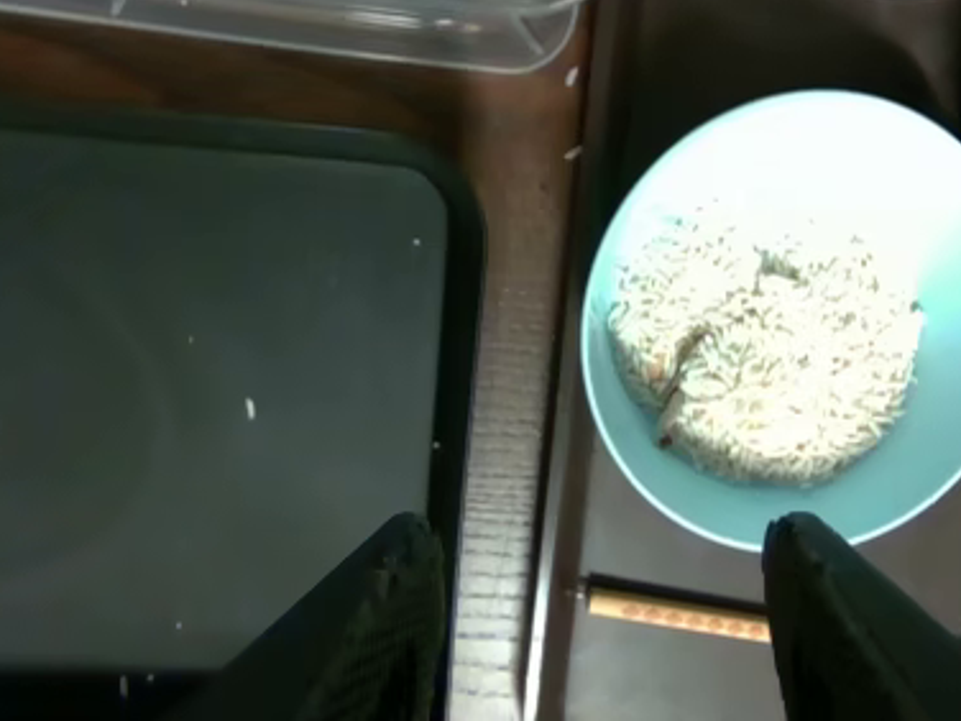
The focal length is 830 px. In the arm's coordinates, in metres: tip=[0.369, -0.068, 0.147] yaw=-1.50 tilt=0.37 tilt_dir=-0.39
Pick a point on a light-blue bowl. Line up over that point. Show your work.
Light-blue bowl: pixel (837, 157)
Spot straight below the gripper: (504, 312)
Gap right in the image ≈ 0.090 m
Gap up in the image ≈ 0.047 m
Image right, in the arm's axes = (cos(yaw), sin(yaw)) = (cos(-1.50), sin(-1.50)) = (0.071, -0.997)
Image up, in the arm's axes = (-sin(yaw), cos(yaw)) = (0.997, 0.071)
Move = gap right × image right + gap up × image up = 0.090 × (0.071, -0.997) + 0.047 × (0.997, 0.071) = (0.053, -0.086) m
New position = tip + move = (0.369, -0.068) + (0.053, -0.086) = (0.422, -0.154) m
Distance to move = √(0.053² + (-0.086)²) = 0.101 m
Lined up before moving (within 0.02 m)? 0.101 ≥ 0.02, so no
